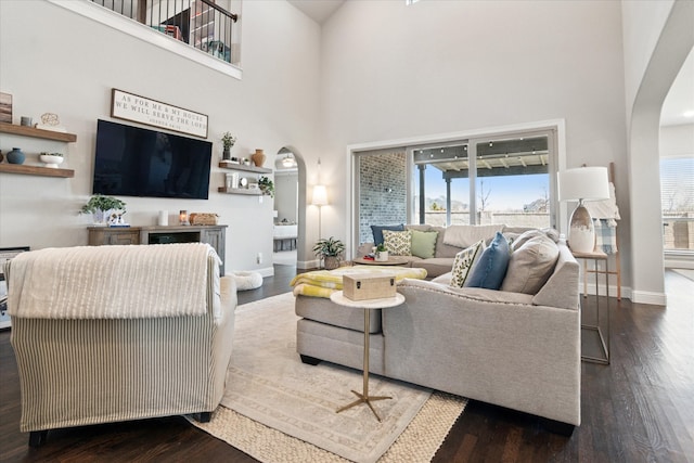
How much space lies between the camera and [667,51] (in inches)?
98.4

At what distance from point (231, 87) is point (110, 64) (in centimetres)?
167

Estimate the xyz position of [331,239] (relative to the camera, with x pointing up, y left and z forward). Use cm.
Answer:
(-15, 30, 646)

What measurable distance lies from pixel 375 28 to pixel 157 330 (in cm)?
649

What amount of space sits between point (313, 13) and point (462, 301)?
692 cm

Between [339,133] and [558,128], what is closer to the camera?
[558,128]

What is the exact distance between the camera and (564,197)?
277cm

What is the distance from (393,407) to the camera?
174 cm

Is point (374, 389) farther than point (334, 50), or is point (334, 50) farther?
point (334, 50)

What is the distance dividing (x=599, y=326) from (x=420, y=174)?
143 inches

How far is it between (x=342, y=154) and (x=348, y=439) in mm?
5633

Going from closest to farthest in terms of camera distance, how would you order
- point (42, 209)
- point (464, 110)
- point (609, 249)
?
point (42, 209)
point (609, 249)
point (464, 110)

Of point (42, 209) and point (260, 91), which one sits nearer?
point (42, 209)

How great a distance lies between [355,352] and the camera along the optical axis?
2055 mm

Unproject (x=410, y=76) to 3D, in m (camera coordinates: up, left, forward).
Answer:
(2.69, -1.10, 5.77)

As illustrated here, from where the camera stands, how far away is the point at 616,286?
429 cm

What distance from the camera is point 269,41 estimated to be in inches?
228

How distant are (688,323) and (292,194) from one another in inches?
435

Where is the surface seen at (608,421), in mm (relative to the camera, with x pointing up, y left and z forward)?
(-933, -1288, 1639)

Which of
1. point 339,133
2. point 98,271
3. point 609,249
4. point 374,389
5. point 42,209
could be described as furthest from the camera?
point 339,133

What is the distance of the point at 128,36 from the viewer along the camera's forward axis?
4.00 meters

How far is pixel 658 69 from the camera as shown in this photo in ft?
9.34

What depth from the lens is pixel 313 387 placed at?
1.95 m
